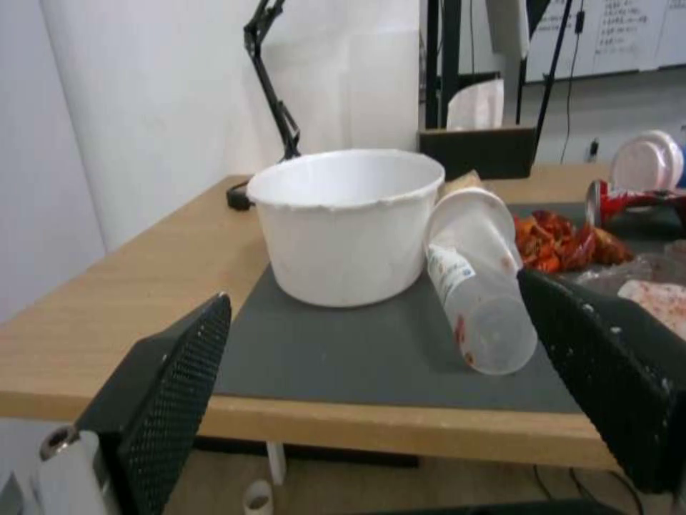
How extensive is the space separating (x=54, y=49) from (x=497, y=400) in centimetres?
112.8

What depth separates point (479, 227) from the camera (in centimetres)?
32.6

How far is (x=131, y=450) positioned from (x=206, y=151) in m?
0.908

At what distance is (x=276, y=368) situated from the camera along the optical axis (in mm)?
295

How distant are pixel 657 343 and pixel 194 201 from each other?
2.527 feet

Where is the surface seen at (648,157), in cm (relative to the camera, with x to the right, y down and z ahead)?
(42.0, -10.8, 47.2)

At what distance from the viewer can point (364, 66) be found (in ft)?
2.395

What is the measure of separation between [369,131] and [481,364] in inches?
23.22

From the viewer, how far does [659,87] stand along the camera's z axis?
2434 millimetres

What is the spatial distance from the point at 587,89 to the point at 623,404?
312.6 centimetres

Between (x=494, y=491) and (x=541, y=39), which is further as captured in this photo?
(x=541, y=39)

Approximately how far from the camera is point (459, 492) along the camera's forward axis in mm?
1030

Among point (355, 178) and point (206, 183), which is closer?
point (355, 178)

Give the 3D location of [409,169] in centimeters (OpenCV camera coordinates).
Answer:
(8.7, -9.1, 45.7)

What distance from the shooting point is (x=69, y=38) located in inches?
33.18

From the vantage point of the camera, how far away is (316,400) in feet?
0.860

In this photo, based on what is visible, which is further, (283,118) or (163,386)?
(283,118)

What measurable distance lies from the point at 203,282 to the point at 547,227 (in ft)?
1.408

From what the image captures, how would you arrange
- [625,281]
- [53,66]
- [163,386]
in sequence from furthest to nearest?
[53,66], [625,281], [163,386]

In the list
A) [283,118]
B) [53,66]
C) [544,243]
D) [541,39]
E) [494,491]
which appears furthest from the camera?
[541,39]

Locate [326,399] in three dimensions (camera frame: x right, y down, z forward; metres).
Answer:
(-0.012, 0.077, 0.262)

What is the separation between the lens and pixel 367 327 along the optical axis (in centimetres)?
33.1

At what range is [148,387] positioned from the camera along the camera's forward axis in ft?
0.247
